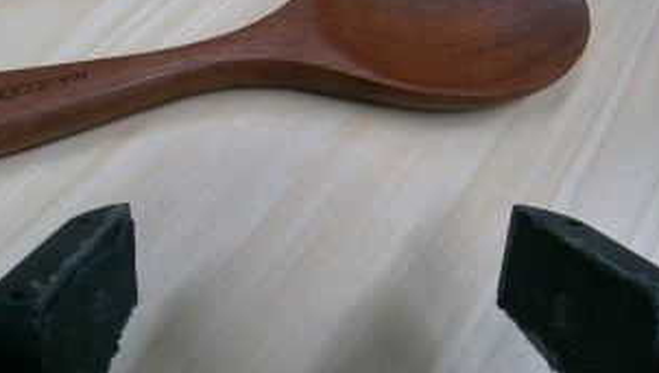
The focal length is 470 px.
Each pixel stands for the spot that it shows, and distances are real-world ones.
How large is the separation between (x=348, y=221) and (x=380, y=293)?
21mm

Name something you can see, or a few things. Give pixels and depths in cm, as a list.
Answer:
- wooden rice paddle (252, 38): 13.6 cm

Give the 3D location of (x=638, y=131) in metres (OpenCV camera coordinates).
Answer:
(0.098, -0.017, 0.163)

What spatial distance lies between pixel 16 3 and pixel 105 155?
6.9 cm

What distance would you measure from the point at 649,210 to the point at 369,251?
8.6 centimetres

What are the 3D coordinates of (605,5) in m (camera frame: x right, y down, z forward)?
(0.102, -0.067, 0.190)

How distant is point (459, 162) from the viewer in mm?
146

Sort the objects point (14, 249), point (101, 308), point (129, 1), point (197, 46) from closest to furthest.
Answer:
point (101, 308)
point (14, 249)
point (197, 46)
point (129, 1)

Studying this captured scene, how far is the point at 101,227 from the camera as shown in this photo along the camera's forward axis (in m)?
0.07

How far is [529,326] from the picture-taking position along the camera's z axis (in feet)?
0.30

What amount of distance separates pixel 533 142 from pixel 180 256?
0.366ft

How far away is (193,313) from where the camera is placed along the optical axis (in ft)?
0.37

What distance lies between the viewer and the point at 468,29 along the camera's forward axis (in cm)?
15.7

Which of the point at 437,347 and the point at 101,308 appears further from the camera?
the point at 437,347

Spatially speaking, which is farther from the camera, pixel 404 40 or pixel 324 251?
pixel 404 40

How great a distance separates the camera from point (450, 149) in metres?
0.15

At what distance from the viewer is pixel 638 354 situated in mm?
68

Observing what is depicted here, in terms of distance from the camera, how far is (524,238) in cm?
9.0
